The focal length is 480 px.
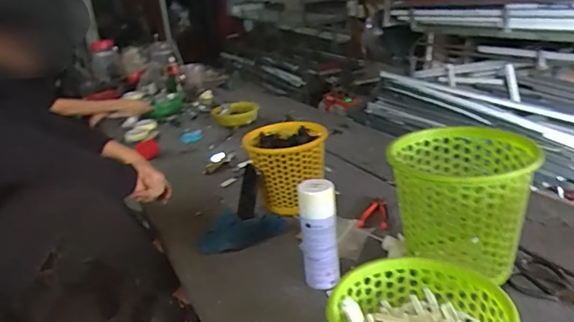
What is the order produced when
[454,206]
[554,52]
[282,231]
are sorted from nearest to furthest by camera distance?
[454,206] → [282,231] → [554,52]

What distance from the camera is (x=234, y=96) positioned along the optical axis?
281.3 centimetres

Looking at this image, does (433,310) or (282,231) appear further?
(282,231)

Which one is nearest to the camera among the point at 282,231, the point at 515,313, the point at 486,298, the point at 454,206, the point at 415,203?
the point at 515,313

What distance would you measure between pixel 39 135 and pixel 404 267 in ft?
2.632

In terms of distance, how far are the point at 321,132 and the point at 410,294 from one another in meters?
0.645

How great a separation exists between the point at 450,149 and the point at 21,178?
909 millimetres

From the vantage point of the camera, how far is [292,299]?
2.987ft

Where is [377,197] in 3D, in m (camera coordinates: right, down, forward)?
(0.250, 0.099, 1.317)

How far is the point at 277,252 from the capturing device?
3.613 feet

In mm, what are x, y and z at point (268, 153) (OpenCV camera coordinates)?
(-46, -18, 1176)

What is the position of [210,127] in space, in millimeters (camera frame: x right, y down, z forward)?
(-372, -164, 2332)

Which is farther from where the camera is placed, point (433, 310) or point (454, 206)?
point (454, 206)

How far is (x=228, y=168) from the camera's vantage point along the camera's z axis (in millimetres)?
1667

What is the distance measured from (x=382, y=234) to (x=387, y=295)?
17.35 inches

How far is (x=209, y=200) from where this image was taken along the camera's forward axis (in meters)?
1.443

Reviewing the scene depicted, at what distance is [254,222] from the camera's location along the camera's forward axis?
116.8 centimetres

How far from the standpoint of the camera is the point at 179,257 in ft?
3.769

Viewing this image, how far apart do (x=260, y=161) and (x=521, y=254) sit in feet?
2.000

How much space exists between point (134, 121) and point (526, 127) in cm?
203.2

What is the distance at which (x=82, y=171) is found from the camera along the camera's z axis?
1.052m

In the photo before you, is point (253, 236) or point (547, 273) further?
point (253, 236)

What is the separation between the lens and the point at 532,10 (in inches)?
91.17
